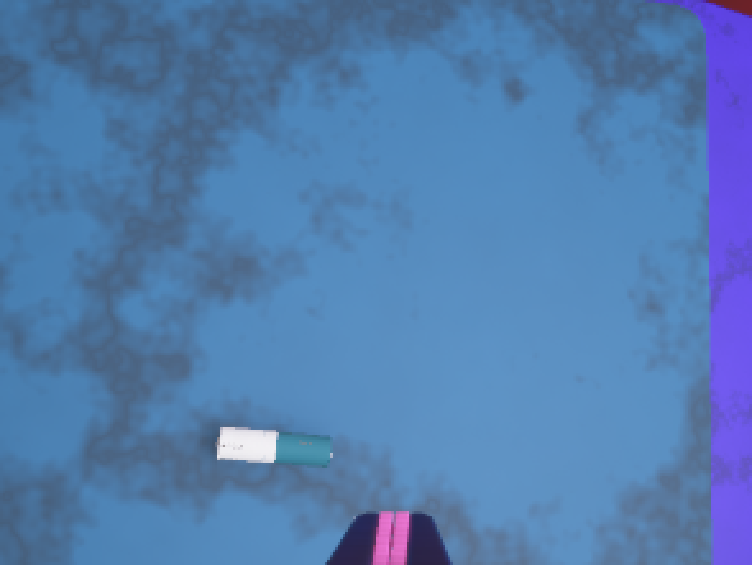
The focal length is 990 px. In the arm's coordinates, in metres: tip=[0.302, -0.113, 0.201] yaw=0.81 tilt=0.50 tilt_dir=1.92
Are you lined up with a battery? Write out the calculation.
Battery: at (274, 446)
Going straight down, the gripper lands at: (279, 460)
Offset right in the picture ≈ -0.003 m
Offset up in the picture ≈ 0.006 m
Picture right, in the arm's axes = (cos(yaw), sin(yaw)) = (cos(0.81), sin(0.81)) = (0.689, 0.724)
Picture up, in the arm's axes = (-sin(yaw), cos(yaw)) = (-0.724, 0.689)
Move = offset right × picture right + offset up × picture up = -0.003 × (0.689, 0.724) + 0.006 × (-0.724, 0.689) = (-0.006, 0.002) m
Target = tip + move = (0.302, -0.113) + (-0.006, 0.002) = (0.296, -0.111) m
Distance to move = √((-0.006)² + 0.002²) = 0.006 m
Lined up (within 0.02 m)? 0.006 < 0.02, so yes
